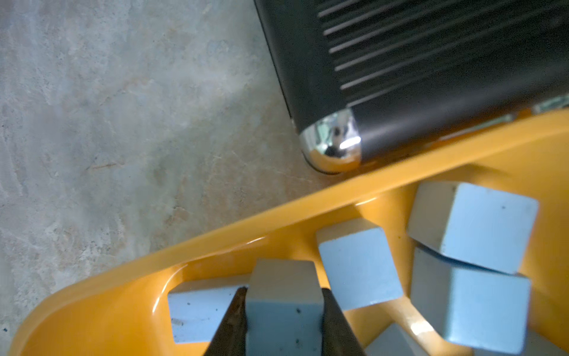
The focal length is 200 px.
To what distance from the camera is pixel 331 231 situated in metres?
0.105

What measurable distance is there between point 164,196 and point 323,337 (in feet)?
0.402

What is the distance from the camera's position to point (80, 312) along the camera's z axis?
0.086 metres

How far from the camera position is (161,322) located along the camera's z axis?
0.439 ft

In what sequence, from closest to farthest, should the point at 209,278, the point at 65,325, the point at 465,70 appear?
the point at 465,70 < the point at 65,325 < the point at 209,278

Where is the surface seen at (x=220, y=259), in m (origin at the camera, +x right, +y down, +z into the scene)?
(-0.038, 0.047, 0.127)

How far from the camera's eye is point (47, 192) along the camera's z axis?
0.492 ft

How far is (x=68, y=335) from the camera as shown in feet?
0.286

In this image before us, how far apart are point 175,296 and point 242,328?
66mm

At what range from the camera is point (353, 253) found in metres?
0.092

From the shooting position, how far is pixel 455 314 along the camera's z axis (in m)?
0.084

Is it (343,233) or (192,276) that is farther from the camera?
(192,276)

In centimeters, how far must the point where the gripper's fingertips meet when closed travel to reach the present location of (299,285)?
1.8

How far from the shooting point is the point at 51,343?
0.268 feet

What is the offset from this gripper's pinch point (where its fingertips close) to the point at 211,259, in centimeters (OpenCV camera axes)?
(-4.4, -0.4, 3.3)

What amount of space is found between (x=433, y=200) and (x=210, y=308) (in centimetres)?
12.9

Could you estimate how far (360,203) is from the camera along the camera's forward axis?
0.114 metres

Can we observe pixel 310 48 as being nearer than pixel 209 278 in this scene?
Yes

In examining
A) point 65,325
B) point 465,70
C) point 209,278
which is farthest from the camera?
point 209,278

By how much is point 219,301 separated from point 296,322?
0.198 ft

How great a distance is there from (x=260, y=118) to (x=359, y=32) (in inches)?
3.02

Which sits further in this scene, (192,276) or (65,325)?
(192,276)

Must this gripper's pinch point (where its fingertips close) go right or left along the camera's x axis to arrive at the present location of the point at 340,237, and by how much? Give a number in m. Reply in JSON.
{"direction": "right", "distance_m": 0.028}

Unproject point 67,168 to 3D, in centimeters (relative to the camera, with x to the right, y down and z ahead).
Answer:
(-15.8, -0.9, 14.7)

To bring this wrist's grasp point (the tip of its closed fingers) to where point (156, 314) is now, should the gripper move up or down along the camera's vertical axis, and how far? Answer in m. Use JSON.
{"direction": "down", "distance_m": 0.033}

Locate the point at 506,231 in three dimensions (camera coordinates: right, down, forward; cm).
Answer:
(9.2, 1.9, 8.1)
